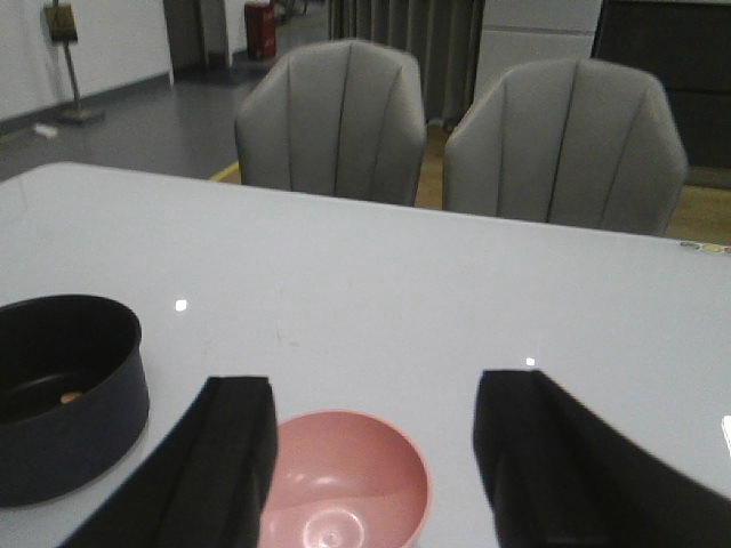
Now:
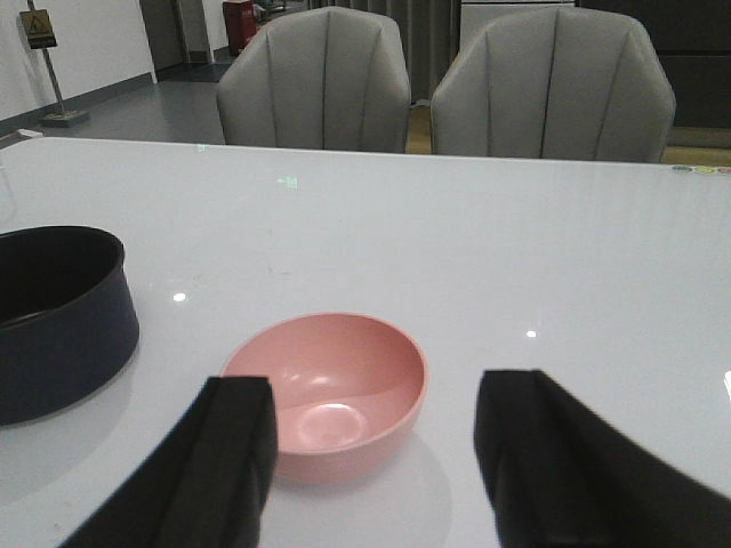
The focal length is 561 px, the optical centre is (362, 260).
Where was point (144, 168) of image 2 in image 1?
[160, 207]
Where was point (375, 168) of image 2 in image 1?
[387, 223]
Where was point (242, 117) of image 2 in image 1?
[258, 146]
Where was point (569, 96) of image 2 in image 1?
[583, 150]
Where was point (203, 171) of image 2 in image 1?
[218, 215]
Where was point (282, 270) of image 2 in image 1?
[291, 339]
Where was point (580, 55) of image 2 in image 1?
[596, 111]
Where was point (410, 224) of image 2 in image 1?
[419, 293]
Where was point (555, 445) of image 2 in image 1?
on the gripper
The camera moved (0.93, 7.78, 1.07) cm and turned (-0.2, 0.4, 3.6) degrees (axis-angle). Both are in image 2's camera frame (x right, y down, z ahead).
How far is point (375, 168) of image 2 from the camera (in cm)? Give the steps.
In image 1: (387, 223)
Lens distortion: small
Corrected for the turn = (387, 223) rotated by (0.2, -0.4, -3.6) degrees = (381, 220)
Parallax in y = 220 - 168 = 52 px
Pixels from centre = 220 - 260 = -40 px
Depth = (focal length * move down - pixels from centre * move ahead) / parallax = (561 * 7.78 - (-40) * 1.07) / 52 = (4364.58 - (-42.8)) / 52 = 4407.38 / 52 = 84.8 cm
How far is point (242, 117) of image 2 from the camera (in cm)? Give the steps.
In image 1: (258, 146)
Lens distortion: small
Corrected for the turn = (258, 146) rotated by (0.2, -0.4, -3.6) degrees = (247, 151)
Parallax in y = 151 - 117 = 34 px
Pixels from centre = 151 - 260 = -109 px
Depth = (focal length * move down - pixels from centre * move ahead) / parallax = (561 * 7.78 - (-109) * 1.07) / 34 = (4364.58 - (-116.63)) / 34 = 4481.21 / 34 = 131.8 cm
